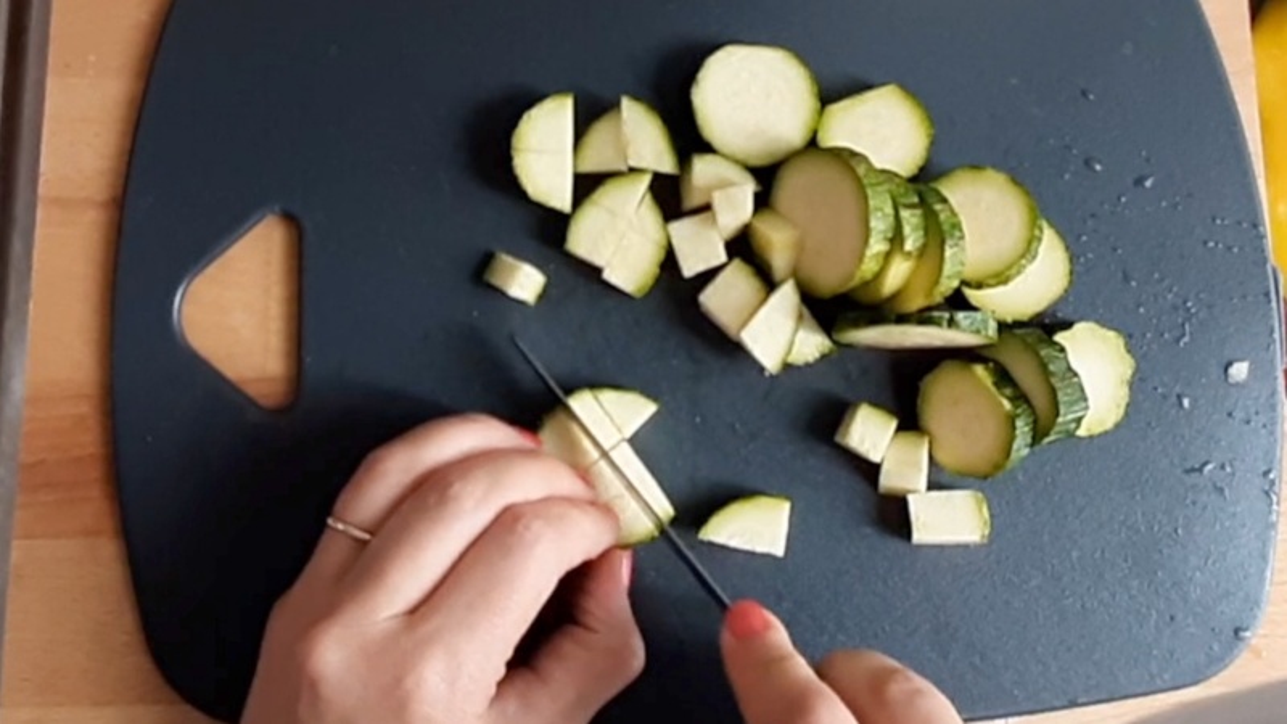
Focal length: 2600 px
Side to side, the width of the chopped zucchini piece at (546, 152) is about 2.1 centimeters.
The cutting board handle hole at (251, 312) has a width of 4.0 centimeters.
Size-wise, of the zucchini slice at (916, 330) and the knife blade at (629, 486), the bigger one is the knife blade.
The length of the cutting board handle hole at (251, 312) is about 6.0 centimeters.
